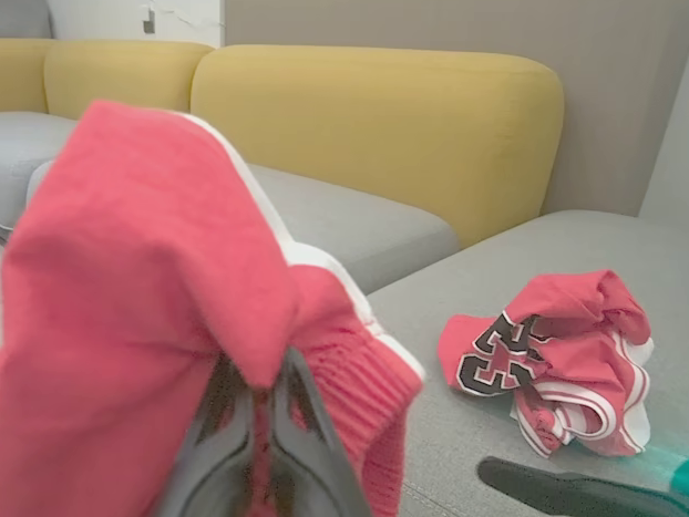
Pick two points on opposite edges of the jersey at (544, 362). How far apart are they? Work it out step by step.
Actual size: about 15.7 cm
Edges: (543, 455), (546, 275)
Size in the image = sqrt((546 - 543)^2 + (455 - 275)^2) = 180 px
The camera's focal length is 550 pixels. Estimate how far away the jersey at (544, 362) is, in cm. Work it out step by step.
Depth = focal length * actual size / size in the image = 550 * 15.7 / 180 = 48.0 cm
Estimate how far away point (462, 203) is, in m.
1.26
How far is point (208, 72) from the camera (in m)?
1.83
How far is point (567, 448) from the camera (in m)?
0.48
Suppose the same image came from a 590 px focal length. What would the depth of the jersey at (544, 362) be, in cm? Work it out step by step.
Depth = focal length * actual size / size in the image = 590 * 15.7 / 180 = 51.5 cm
